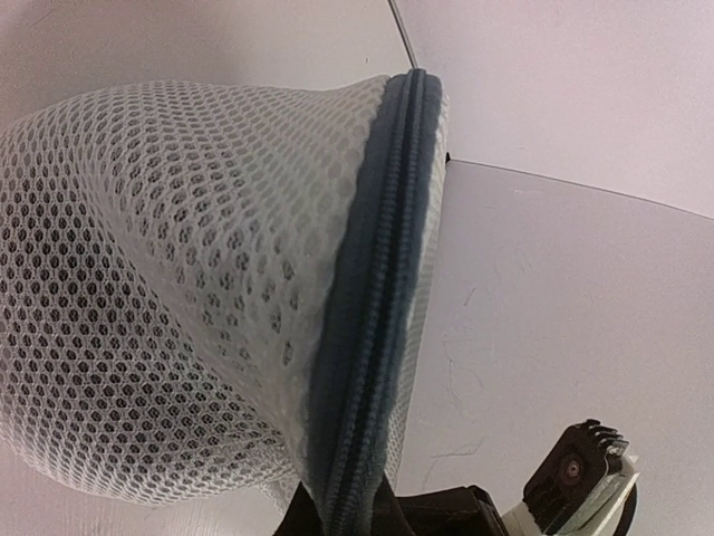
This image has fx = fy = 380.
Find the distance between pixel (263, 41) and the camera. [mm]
230 mm

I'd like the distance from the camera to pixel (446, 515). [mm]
158 mm

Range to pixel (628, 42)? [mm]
350 mm

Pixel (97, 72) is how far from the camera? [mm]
135 mm

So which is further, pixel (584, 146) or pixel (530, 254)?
pixel (530, 254)

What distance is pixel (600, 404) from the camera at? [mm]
619 mm

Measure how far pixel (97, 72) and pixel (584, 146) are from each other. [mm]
761 mm

